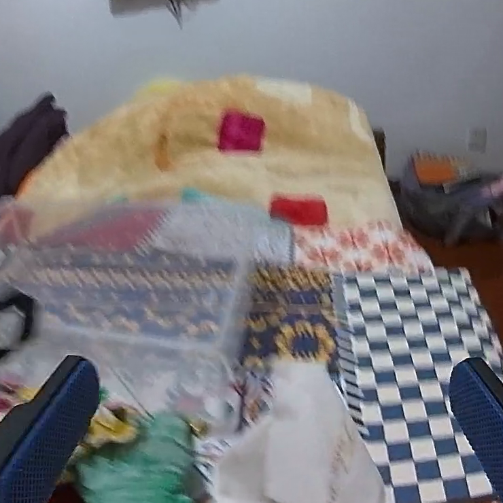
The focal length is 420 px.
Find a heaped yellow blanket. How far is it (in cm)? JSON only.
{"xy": [149, 149], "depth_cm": 75.5}
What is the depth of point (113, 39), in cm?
140.3
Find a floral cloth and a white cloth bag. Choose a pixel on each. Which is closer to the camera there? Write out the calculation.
Floral cloth: pixel (376, 245), depth ~ 50.6 cm
White cloth bag: pixel (297, 490), depth ~ 15.2 cm
Comparison: 15.2 < 50.6
Closer: white cloth bag
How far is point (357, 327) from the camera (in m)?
0.314
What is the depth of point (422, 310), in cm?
32.6
